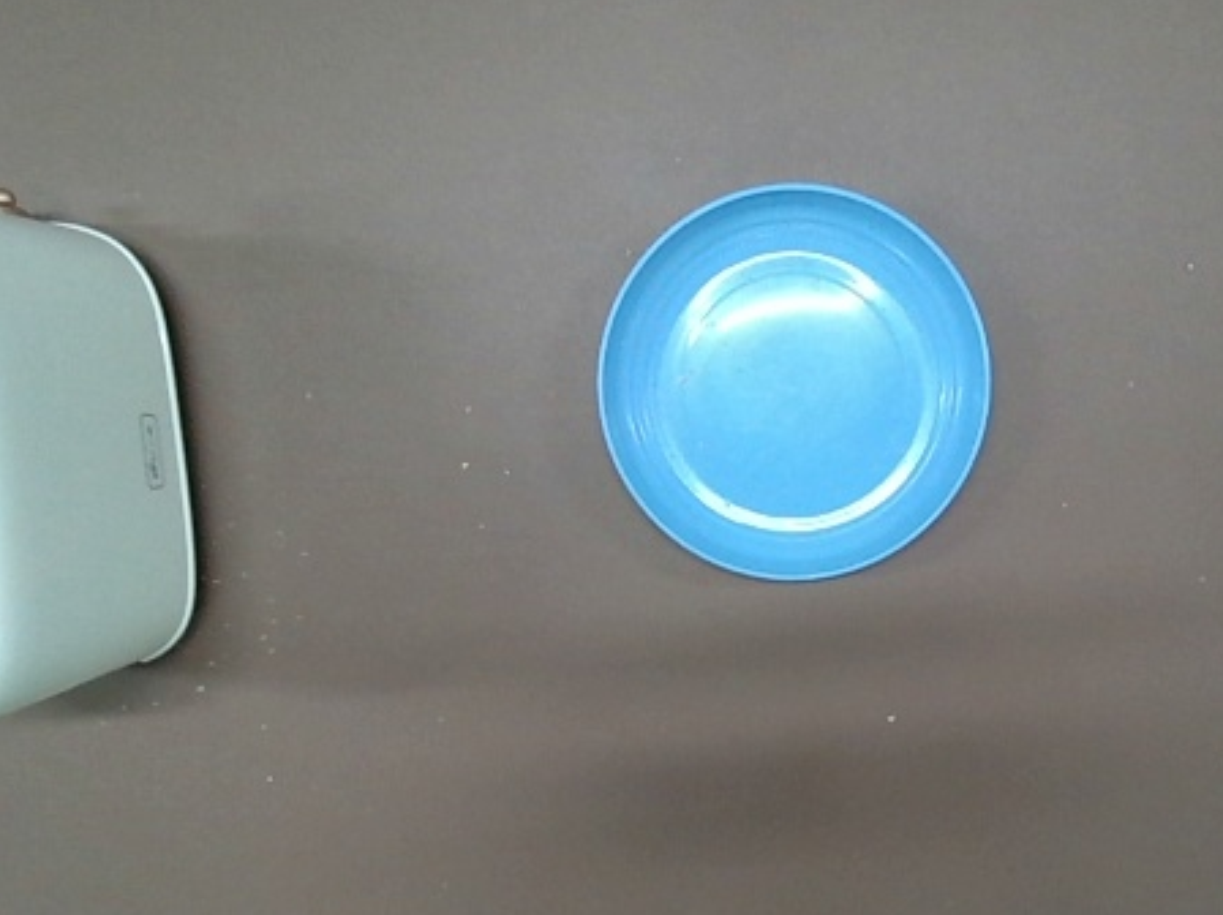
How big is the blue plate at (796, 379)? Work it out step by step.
Real size ≈ 19.9 cm
Edges: (795, 186), (795, 578)
Size in the image = 578 − 186 = 392 px
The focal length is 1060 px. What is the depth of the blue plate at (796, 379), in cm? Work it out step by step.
Distance = focal length × real size ÷ size in the image = 1060 × 19.9 ÷ 392 = 53.8 cm
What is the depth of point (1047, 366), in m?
0.553
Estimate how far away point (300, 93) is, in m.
0.538
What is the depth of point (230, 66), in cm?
53.7
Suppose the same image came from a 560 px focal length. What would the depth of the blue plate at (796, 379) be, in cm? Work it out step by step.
Distance = focal length × real size ÷ size in the image = 560 × 19.9 ÷ 392 = 28.4 cm
